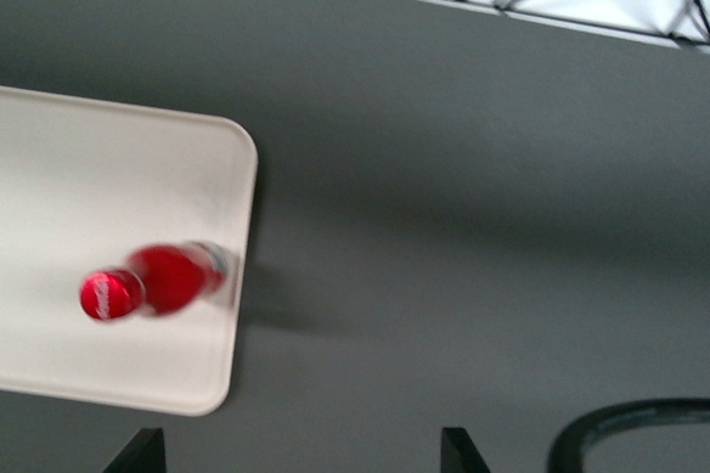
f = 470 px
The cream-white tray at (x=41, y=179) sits 39 centimetres from the gripper's fingertips.
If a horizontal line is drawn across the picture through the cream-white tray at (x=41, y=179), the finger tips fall below it.
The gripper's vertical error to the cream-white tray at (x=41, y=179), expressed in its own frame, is 11 centimetres up.
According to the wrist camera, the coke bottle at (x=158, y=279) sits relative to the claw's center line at 3 centimetres up.
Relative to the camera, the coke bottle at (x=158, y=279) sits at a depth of 29 centimetres.
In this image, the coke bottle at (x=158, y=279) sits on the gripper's left.
